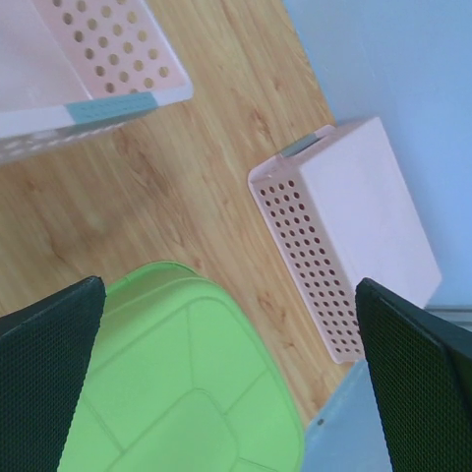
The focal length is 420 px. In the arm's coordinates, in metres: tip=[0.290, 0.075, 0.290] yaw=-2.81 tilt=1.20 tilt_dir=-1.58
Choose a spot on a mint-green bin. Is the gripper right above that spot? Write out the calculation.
Mint-green bin: pixel (186, 408)
Spot straight below the gripper: (24, 306)
Offset right in the picture ≈ 0.111 m
Offset up in the picture ≈ -0.080 m
Picture right, in the arm's axes = (cos(yaw), sin(yaw)) = (cos(-2.81), sin(-2.81)) = (-0.946, -0.326)
Picture up, in the arm's axes = (-sin(yaw), cos(yaw)) = (0.326, -0.946)
Move = offset right × picture right + offset up × picture up = 0.111 × (-0.946, -0.326) + (-0.080) × (0.326, -0.946) = (-0.131, 0.039) m
Goal = tip + move = (0.290, 0.075) + (-0.131, 0.039) = (0.159, 0.114) m
Length of the move = √((-0.131)² + 0.039²) = 0.137 m
Lined up (within 0.02 m)? 0.137 ≥ 0.02, so no
